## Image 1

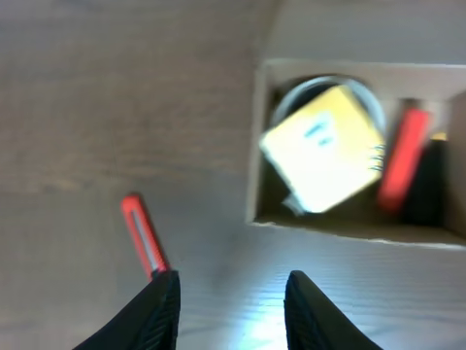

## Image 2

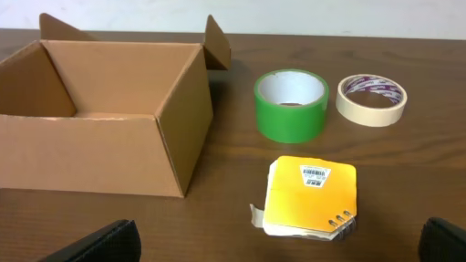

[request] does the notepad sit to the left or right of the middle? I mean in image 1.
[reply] right
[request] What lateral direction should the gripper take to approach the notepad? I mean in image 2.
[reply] right
